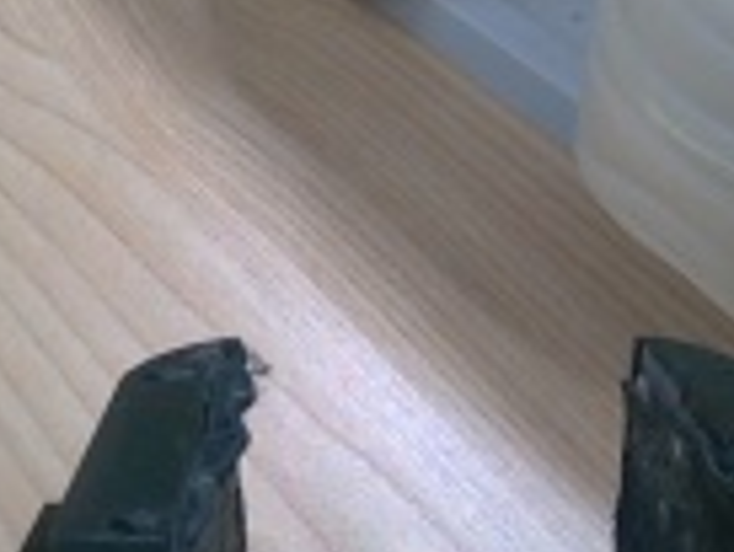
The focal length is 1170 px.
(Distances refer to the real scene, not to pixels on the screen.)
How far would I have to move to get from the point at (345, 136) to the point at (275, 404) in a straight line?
0.056 m
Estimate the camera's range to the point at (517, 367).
0.183 m
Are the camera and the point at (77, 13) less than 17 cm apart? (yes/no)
no
